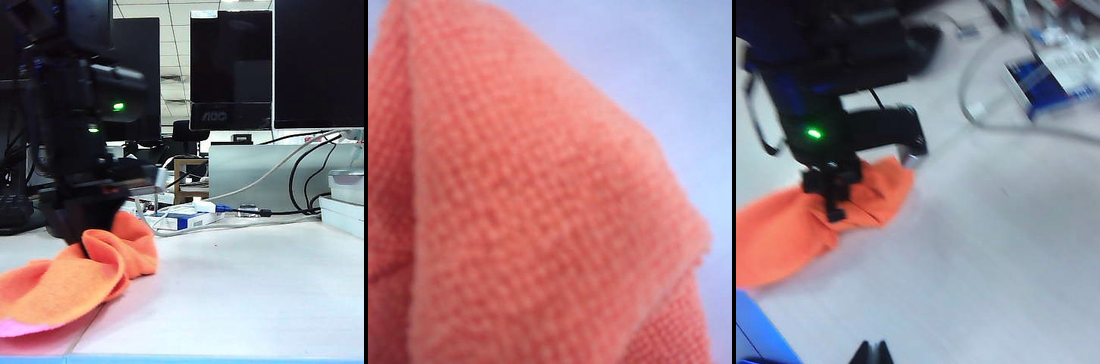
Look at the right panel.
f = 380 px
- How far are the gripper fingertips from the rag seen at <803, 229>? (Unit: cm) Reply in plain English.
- Distance from the fingertips to the rag seen at <803, 229>: 32.9 cm.
